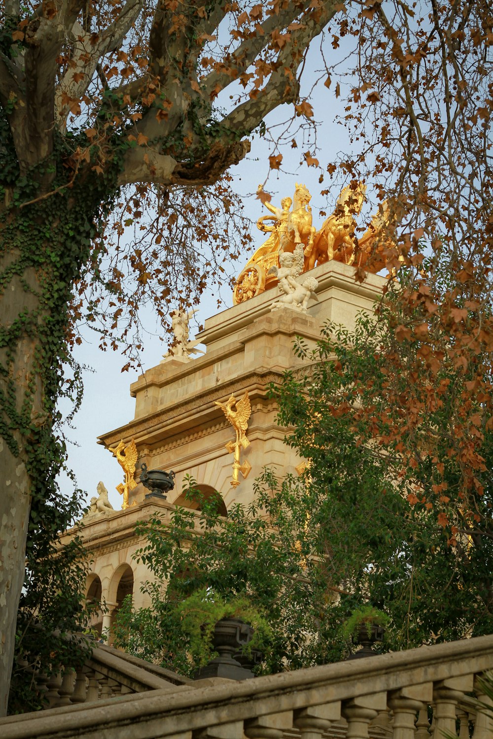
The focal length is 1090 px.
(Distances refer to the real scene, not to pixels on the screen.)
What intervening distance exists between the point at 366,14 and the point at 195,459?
84.5 ft

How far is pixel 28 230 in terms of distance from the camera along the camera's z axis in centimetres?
1049

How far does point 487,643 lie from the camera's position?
8000 millimetres

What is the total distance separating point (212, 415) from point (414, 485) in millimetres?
16011

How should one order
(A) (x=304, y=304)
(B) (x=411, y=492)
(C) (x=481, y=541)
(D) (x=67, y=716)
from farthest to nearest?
1. (A) (x=304, y=304)
2. (B) (x=411, y=492)
3. (C) (x=481, y=541)
4. (D) (x=67, y=716)

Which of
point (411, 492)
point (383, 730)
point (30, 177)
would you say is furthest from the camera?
point (411, 492)

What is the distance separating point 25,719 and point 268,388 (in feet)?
37.2

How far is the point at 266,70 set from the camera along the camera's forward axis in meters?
10.3

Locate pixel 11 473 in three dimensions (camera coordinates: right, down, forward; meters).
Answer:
(-2.10, 0.93, 9.77)

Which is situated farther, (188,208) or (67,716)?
(188,208)

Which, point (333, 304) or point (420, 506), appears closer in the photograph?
point (420, 506)

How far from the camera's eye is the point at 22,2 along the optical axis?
13.7 metres

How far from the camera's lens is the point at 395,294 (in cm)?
1429

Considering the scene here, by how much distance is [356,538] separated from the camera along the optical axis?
16.8m

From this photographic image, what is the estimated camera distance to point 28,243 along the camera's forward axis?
10445mm

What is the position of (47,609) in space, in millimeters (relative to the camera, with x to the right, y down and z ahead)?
(-2178, 2620, 11961)

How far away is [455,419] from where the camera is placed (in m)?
12.5

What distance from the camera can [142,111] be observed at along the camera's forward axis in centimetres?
1152

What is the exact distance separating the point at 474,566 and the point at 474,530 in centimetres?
62

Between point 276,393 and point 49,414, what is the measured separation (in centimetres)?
984

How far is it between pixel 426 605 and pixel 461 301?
4.25 metres

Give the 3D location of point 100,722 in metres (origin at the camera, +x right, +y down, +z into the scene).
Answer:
(-0.84, 2.04, 6.32)
